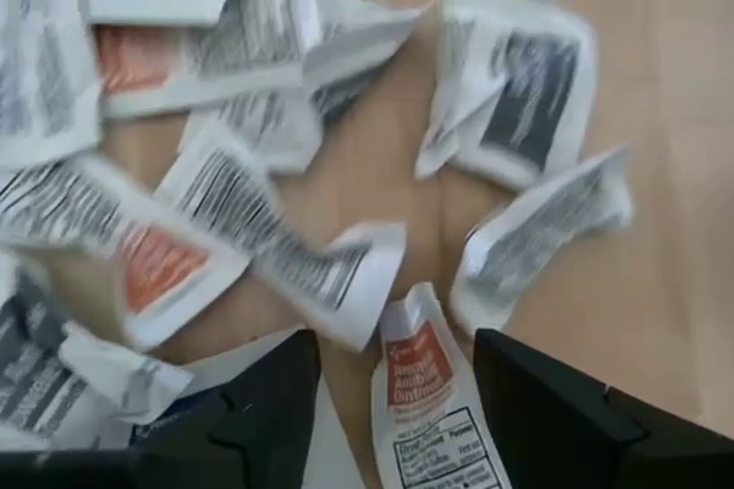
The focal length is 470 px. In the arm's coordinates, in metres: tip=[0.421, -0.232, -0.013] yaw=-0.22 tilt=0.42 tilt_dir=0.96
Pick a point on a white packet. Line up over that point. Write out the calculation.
White packet: pixel (418, 470)
Spot straight below the gripper: (390, 345)
Error right in the picture ≈ 0.005 m
Error up in the picture ≈ -0.027 m
Picture right, in the arm's axes = (cos(yaw), sin(yaw)) = (cos(-0.22), sin(-0.22)) = (0.976, -0.218)
Picture up, in the arm's axes = (-sin(yaw), cos(yaw)) = (0.218, 0.976)
Move = error right * picture right + error up * picture up = 0.005 * (0.976, -0.218) + (-0.027) * (0.218, 0.976) = (-0.001, -0.027) m
New position = tip + move = (0.421, -0.232) + (-0.001, -0.027) = (0.420, -0.259) m
Length of the move = sqrt((-0.001)^2 + (-0.027)^2) = 0.027 m
Already lined up (within 0.02 m)? 0.027 >= 0.02, so no
